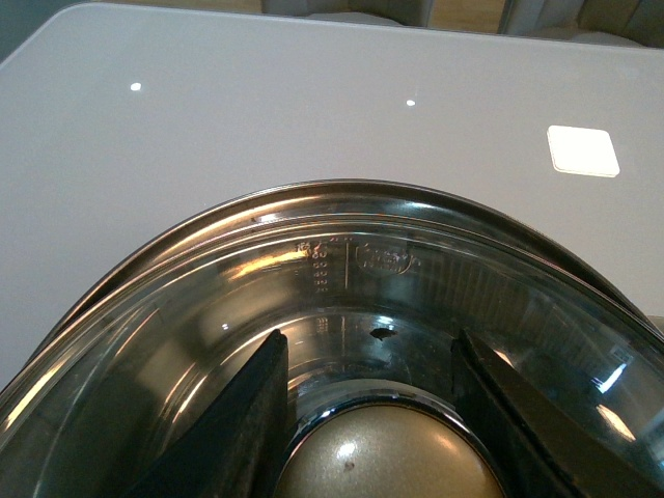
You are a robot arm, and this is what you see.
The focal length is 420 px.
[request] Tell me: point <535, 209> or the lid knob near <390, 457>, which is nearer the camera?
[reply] the lid knob near <390, 457>
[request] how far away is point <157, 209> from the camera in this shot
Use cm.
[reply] 37.6 centimeters
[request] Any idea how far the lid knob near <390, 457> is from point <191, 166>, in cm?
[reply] 38.4 centimeters
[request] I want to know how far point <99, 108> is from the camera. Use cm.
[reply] 45.9 centimeters
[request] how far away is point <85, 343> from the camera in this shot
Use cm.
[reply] 14.7 centimeters
